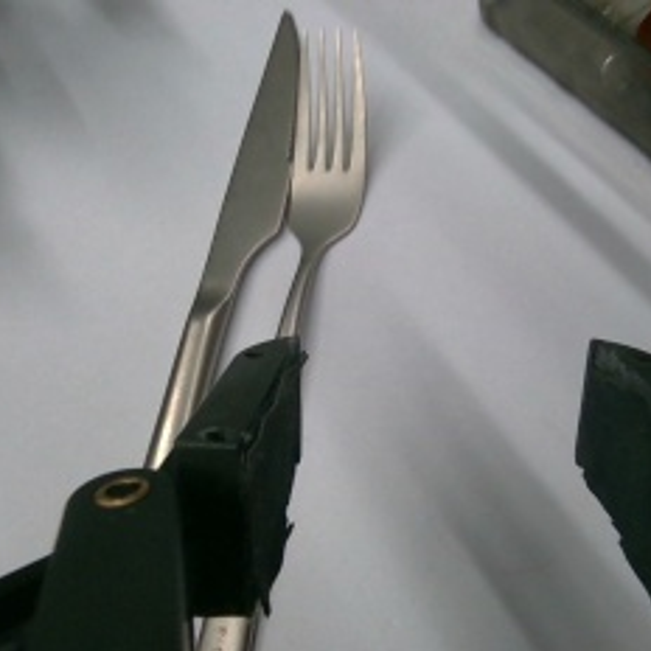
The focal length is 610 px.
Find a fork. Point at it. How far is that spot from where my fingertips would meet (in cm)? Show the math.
Where the fingertips would meet: at (428, 383), depth ≈ 11.2 cm
Fork: at (329, 147), depth ≈ 19.4 cm
Forward = object depth − fingertip depth = 19.4 − 11.2 = 8.2 cm
Right of the fingertips ≈ -2.5 cm
Down from the fingertips ≈ -6.9 cm
Distance = √(forward² + right² + down²) = √(8.2² + (-2.5)² + (-6.9)²) = 11.0 cm
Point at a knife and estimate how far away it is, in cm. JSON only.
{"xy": [256, 195], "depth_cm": 19.1}
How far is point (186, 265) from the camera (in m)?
0.188
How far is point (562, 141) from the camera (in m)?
0.180
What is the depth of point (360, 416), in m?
0.160
